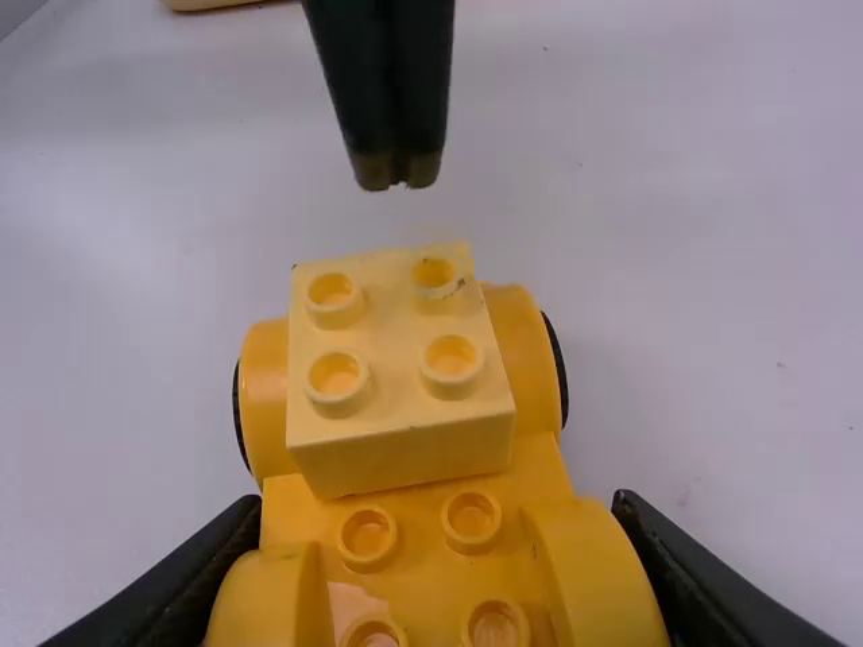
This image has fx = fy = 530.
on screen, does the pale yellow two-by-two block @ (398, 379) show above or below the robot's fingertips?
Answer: In the photo, the pale yellow two-by-two block @ (398, 379) is above the robot's fingertips.
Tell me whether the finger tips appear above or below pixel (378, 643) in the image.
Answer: The finger tips appear above pixel (378, 643) in the image.
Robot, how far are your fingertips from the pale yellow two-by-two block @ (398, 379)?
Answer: I'd put it at 0.032 m.
